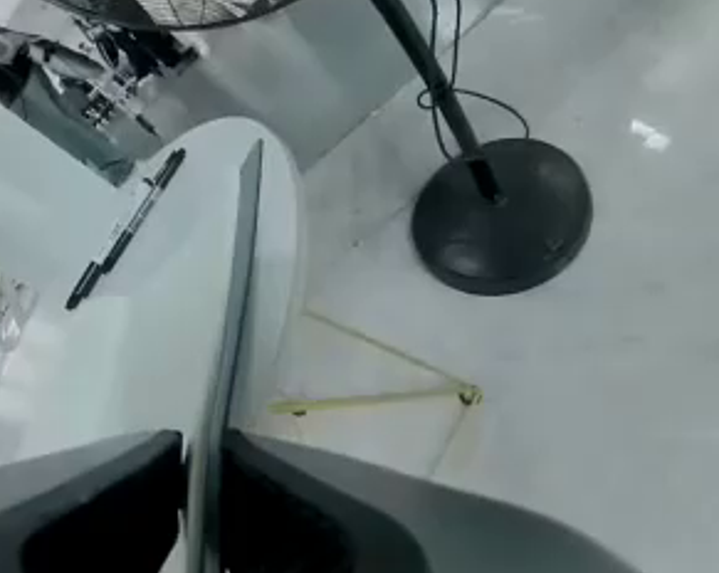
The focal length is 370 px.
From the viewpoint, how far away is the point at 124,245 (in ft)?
0.99

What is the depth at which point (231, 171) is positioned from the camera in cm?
25.6

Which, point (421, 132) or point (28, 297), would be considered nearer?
point (28, 297)

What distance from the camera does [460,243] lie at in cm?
86.4

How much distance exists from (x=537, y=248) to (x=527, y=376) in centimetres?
24.9

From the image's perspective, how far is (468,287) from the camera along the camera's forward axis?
840mm

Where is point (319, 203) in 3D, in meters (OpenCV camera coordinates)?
(-0.093, -0.209, 0.941)

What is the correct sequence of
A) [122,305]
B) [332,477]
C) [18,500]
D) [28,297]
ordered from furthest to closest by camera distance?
[28,297] → [122,305] → [332,477] → [18,500]

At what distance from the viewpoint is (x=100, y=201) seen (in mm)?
670

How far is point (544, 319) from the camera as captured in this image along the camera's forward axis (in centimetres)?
75.2

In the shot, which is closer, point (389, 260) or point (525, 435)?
point (525, 435)

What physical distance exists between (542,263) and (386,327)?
35.2 cm

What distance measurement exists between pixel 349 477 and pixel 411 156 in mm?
942

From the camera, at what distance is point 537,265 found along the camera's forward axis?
2.540ft

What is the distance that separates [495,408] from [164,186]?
0.68 m

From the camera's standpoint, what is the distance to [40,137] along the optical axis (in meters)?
0.56

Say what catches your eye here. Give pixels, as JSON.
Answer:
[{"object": "cover", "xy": [233, 319]}]

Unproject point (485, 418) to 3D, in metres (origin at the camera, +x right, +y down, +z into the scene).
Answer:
(0.240, 0.241, 0.716)
